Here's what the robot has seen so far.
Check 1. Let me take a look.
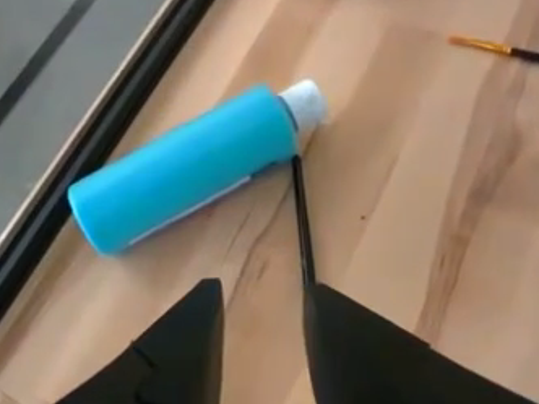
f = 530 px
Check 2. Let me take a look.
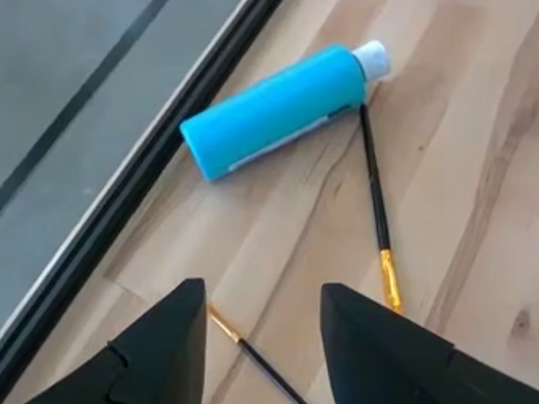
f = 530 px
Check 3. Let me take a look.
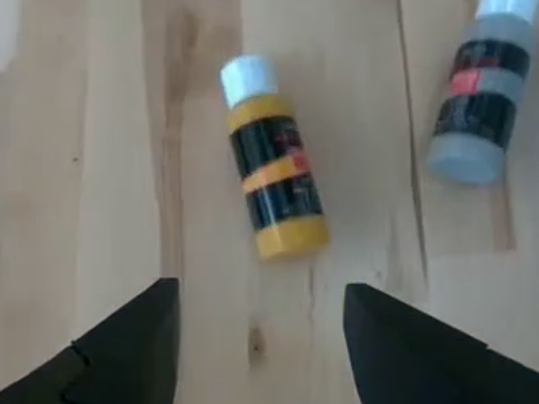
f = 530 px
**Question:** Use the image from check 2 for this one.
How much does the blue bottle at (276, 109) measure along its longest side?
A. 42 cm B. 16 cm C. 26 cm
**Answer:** B.

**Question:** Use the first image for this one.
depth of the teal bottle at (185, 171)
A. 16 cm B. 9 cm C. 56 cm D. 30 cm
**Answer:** D.

